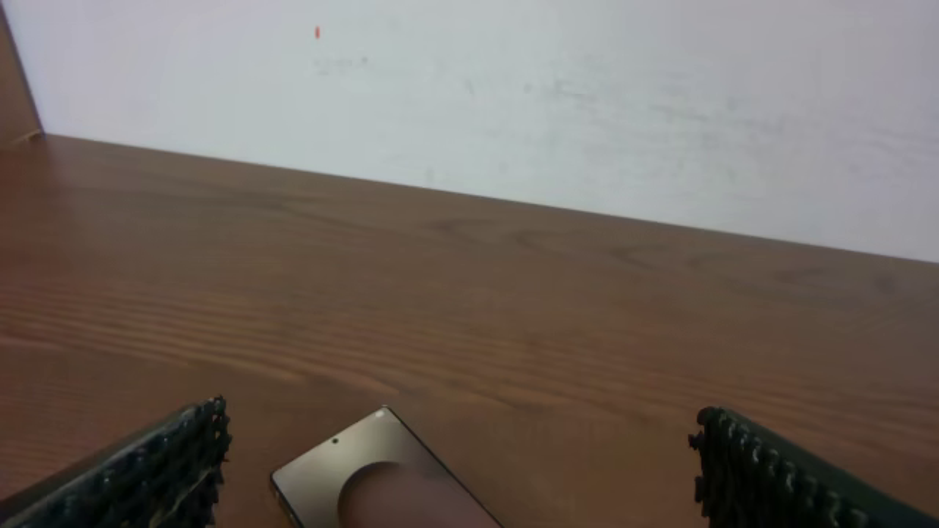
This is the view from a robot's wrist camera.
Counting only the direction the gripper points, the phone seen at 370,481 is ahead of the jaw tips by 10.5 centimetres.
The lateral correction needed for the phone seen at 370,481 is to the left.
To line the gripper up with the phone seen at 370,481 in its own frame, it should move 5.4 centimetres to the left and 14.2 centimetres down.
